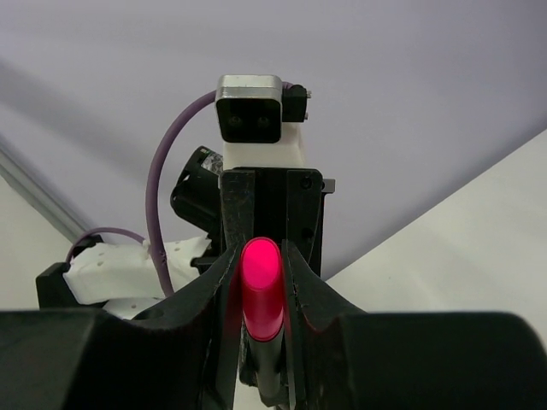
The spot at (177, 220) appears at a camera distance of 671mm.
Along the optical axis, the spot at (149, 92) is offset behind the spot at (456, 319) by 557mm.
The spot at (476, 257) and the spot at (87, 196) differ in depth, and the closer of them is the spot at (476, 257).
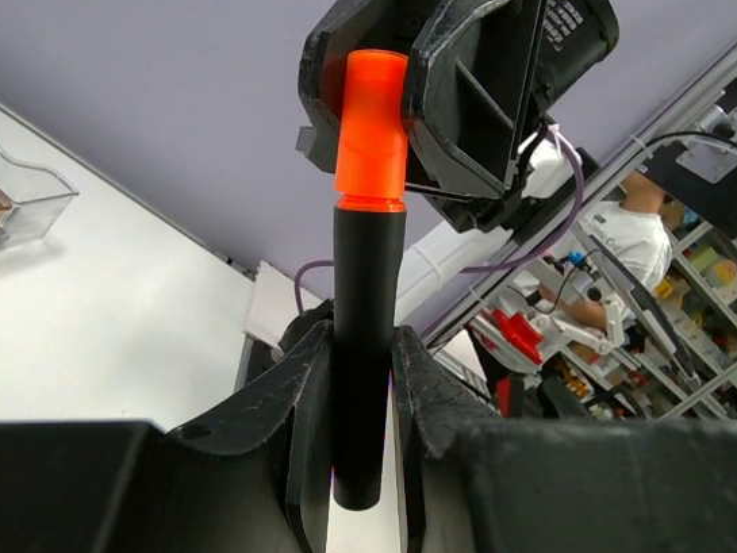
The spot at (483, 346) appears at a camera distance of 1518mm.
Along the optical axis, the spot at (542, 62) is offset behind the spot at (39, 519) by 209mm.
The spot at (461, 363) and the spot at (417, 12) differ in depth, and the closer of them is the spot at (417, 12).
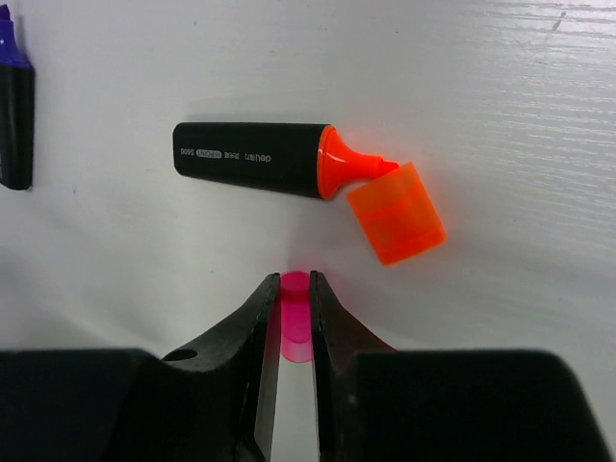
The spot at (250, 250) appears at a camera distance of 178mm.
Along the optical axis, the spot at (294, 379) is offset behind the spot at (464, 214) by 50mm.
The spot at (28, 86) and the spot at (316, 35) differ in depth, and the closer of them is the spot at (316, 35).
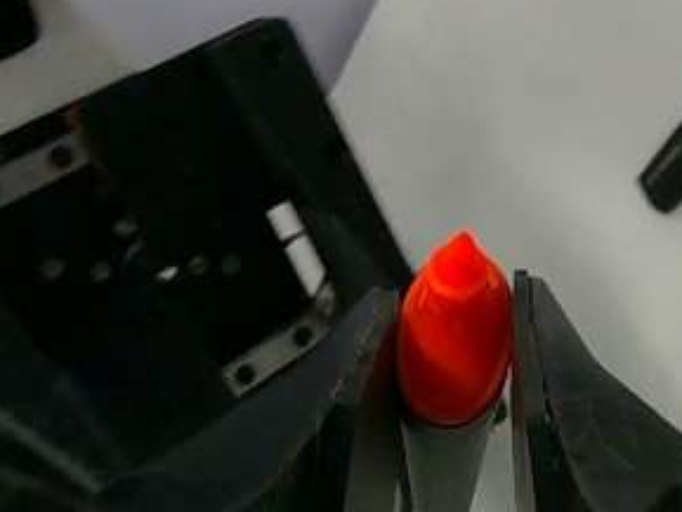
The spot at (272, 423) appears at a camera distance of 91mm.
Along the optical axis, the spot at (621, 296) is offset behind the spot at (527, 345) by 283mm.
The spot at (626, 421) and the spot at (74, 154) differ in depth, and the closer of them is the spot at (626, 421).
